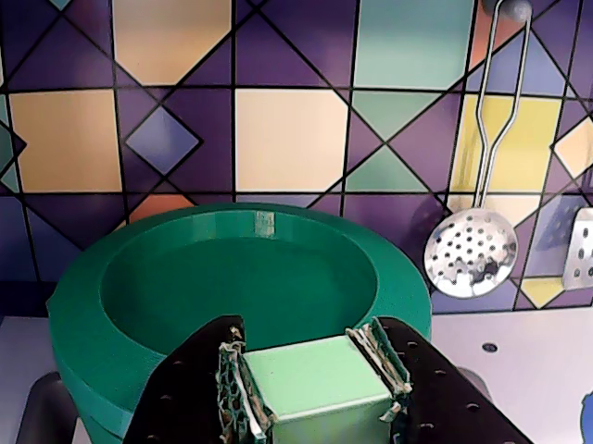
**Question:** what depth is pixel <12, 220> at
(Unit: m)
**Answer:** ~0.371 meters

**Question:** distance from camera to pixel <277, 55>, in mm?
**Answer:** ~341 millimeters

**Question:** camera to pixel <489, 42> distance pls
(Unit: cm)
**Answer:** ~34.6 centimeters

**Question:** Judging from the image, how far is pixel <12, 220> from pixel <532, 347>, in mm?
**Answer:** ~349 millimeters

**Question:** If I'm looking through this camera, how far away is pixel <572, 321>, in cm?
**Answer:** ~42.7 centimeters

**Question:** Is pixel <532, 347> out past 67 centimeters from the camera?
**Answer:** no

